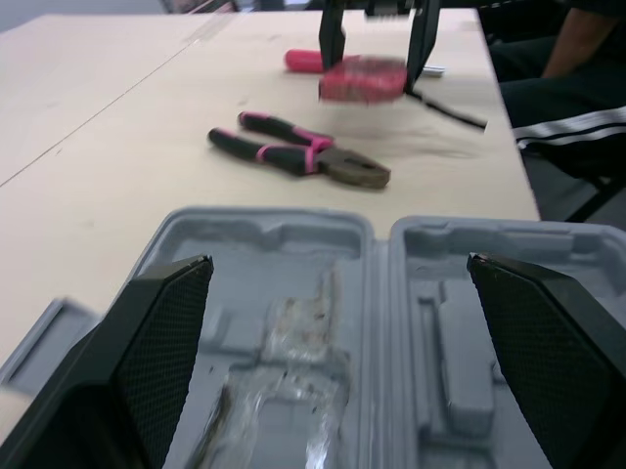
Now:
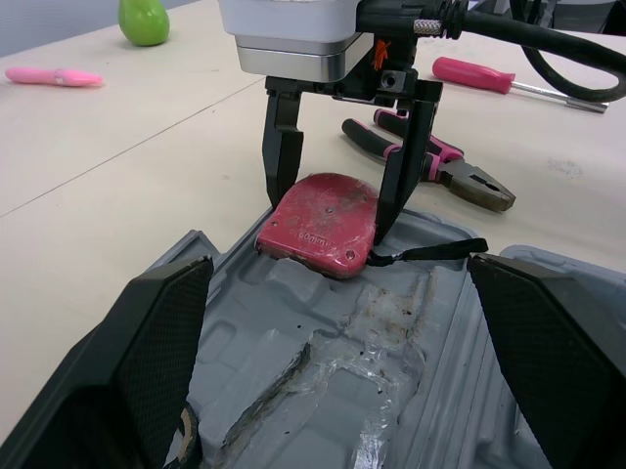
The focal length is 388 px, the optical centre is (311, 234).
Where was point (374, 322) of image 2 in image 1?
[289, 337]
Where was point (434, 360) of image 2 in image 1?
[357, 358]
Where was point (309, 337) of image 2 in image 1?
[225, 378]
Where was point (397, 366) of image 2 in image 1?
[324, 376]
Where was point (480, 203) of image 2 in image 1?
[362, 184]
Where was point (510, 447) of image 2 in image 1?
[447, 419]
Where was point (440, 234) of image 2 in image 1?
[331, 226]
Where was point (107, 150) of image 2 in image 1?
out of view
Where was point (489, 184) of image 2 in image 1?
[364, 163]
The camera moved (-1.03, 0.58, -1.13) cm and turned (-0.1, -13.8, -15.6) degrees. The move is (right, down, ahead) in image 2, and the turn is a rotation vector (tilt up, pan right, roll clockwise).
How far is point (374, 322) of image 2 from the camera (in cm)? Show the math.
Same point in image 1: (289, 337)
Lens distortion: small
With the camera's turn undone = (289, 337) rotated by (0.1, 13.8, 15.6) degrees = (355, 340)
Disparity in x = 355 - 374 = -19 px
Pixels from centre = 355 - 311 = 44 px
Depth = (focal length * move right - pixels from centre * move ahead) / disparity = (388 * (-1.03) - 44 * (-1.13)) / (-19) = (-399.64 - (-49.72)) / (-19) = -349.92 / (-19) = 18.4 cm
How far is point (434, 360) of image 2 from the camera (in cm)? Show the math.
Same point in image 1: (357, 358)
Lens distortion: small
With the camera's turn undone = (357, 358) rotated by (0.1, 13.8, 15.6) degrees = (417, 385)
Disparity in y = 385 - 360 = 25 px
Pixels from centre = 385 - 234 = 151 px
Depth = (focal length * move down - pixels from centre * move ahead) / disparity = (388 * 0.58 - 151 * (-1.13)) / 25 = (225.04 - (-170.63)) / 25 = 395.67 / 25 = 15.8 cm
